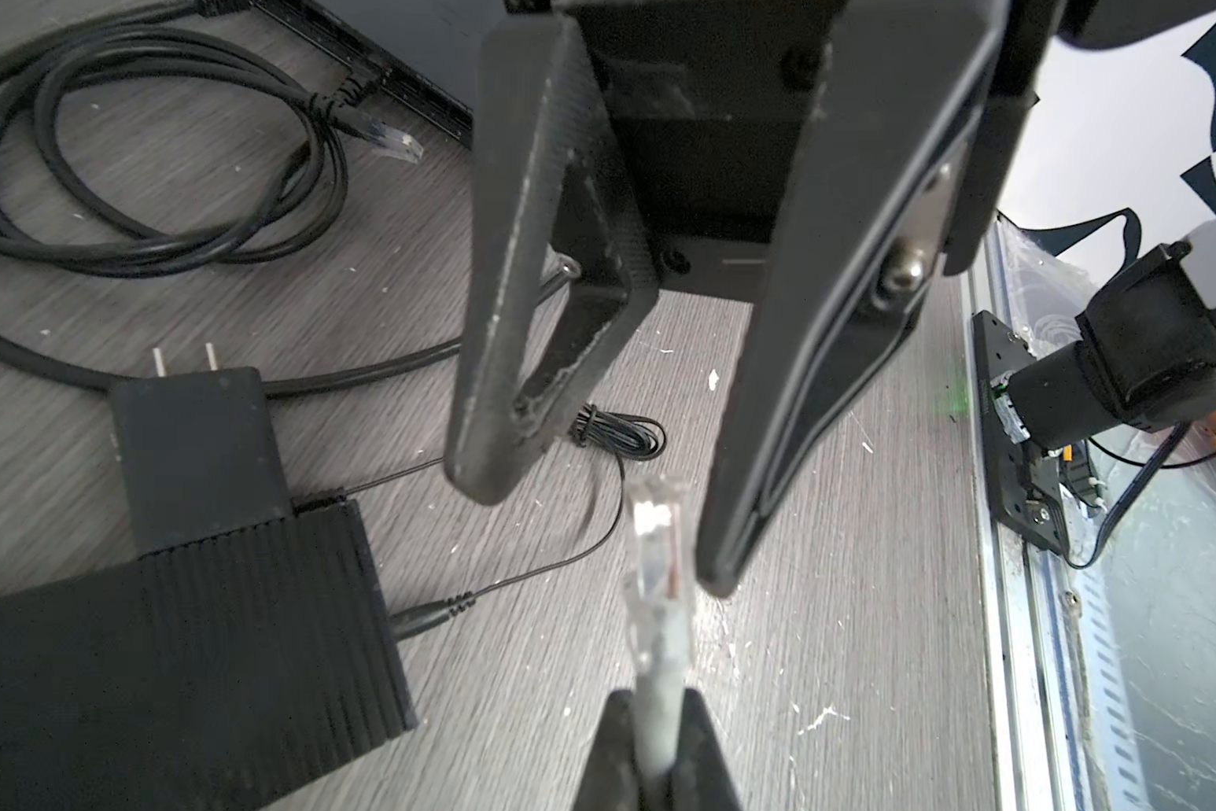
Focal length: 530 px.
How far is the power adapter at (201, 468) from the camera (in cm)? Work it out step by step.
Real size ≈ 4.8 cm
Opposite edges: (181, 373), (216, 534)
Apparent size = sqrt((216 - 181)^2 + (534 - 373)^2) = 165 px
Distance = focal length * real size / apparent size = 530 * 4.8 / 165 = 15.4 cm
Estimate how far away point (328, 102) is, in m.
0.22
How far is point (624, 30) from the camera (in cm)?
9.2
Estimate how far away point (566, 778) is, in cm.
18.3
